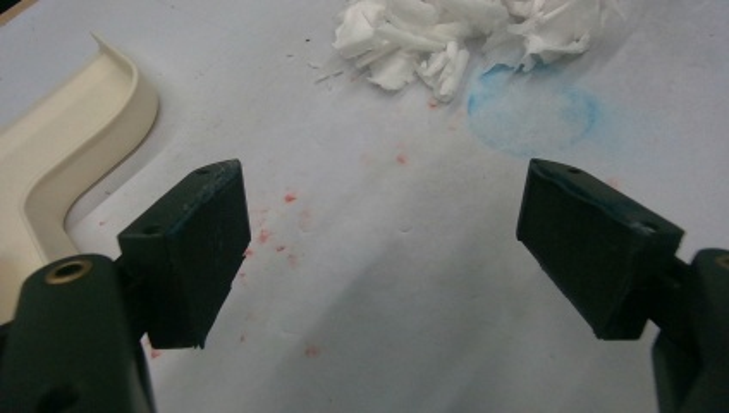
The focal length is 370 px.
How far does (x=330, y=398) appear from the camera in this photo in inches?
4.25

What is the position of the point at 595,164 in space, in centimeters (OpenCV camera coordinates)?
(7.8, -1.4, 12.5)

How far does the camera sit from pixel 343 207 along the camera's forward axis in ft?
0.457

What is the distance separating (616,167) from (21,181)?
0.880ft

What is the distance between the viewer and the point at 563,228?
83mm

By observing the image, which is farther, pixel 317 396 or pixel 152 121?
pixel 152 121

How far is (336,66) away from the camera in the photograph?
180 millimetres

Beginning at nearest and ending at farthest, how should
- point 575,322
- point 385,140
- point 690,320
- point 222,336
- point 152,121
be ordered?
point 690,320 → point 575,322 → point 222,336 → point 385,140 → point 152,121

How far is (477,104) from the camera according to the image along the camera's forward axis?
149 millimetres

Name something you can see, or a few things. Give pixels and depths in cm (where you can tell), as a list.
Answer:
- scraps [456,40]: 16.4 cm
- faint blue ring [532,110]
- dustpan [59,162]: 15.9 cm

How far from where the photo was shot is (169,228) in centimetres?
6.9

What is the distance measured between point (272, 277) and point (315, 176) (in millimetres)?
43

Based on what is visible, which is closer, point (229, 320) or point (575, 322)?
point (575, 322)

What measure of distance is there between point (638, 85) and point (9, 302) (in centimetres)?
24.8

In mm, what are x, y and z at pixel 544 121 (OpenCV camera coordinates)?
(66, -32, 138)

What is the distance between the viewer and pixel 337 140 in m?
0.156

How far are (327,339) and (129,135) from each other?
5.47 inches

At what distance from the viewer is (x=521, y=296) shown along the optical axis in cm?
11.0
